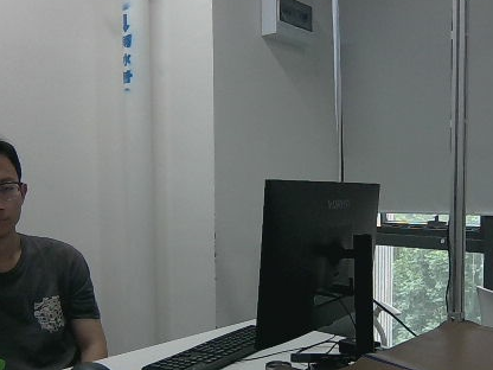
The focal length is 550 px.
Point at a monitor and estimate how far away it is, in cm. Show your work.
Location: (318, 223)
Edges: (315, 329), (321, 182)
Apparent span = sqrt((321 - 315)^2 + (329 - 182)^2) = 147 px
Physical span: about 31.9 cm
Distance from the camera = focal length * physical span / apparent span = 550 * 31.9 / 147 = 119.4 cm
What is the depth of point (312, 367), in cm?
118.3
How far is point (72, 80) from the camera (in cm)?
252.9
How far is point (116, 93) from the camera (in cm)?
257.1
